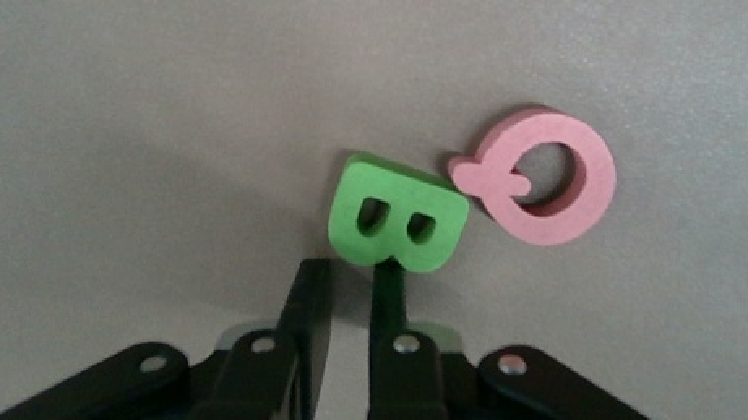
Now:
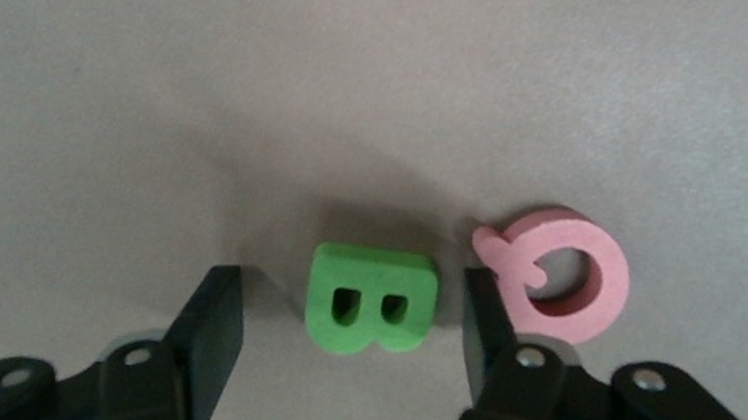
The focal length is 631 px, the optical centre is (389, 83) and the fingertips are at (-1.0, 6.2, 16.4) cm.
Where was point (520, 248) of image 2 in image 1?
[493, 162]
